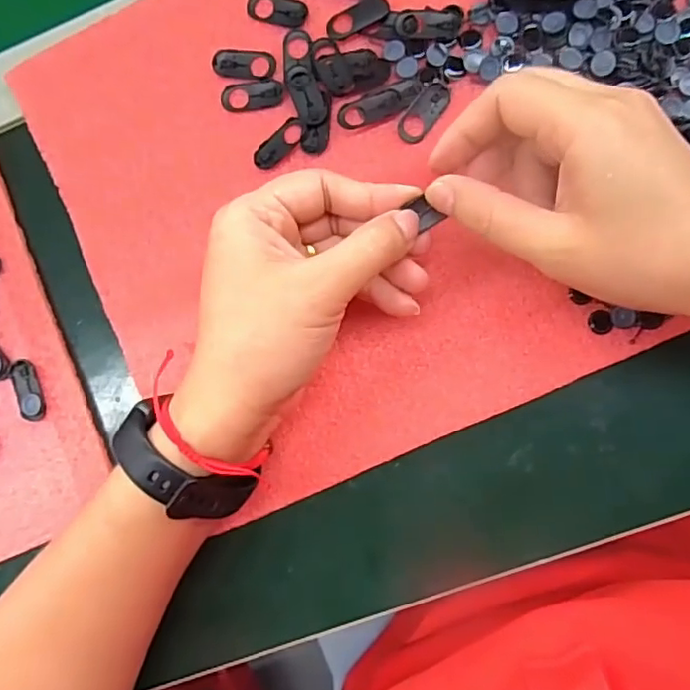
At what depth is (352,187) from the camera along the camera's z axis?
0.246 m

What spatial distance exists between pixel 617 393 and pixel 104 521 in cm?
22.7

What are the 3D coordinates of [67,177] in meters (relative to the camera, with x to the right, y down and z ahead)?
(-0.143, -0.087, 0.312)

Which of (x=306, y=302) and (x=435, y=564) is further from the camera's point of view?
(x=435, y=564)

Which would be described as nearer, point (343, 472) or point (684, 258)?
point (684, 258)

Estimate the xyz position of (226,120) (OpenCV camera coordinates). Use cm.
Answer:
(-5.9, -11.3, 29.9)

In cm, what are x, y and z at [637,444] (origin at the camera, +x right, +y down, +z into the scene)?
(13.5, 4.6, 27.2)

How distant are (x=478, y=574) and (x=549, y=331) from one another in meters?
0.118

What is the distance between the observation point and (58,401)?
1.027 feet

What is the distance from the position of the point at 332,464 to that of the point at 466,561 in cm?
7.8

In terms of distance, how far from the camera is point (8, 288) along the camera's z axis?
317 millimetres

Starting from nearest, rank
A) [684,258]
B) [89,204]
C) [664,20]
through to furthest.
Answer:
1. [684,258]
2. [664,20]
3. [89,204]

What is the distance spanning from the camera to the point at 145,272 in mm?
302

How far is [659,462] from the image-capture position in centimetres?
27.1

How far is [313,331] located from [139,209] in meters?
0.137

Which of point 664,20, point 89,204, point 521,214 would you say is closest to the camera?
point 521,214

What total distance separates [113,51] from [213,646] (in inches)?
11.95

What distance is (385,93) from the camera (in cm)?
28.3

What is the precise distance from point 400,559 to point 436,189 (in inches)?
6.87

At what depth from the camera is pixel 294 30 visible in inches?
11.48

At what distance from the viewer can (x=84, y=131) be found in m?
0.311

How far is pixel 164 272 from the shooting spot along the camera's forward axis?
0.301 meters

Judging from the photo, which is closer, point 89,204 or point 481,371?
point 481,371
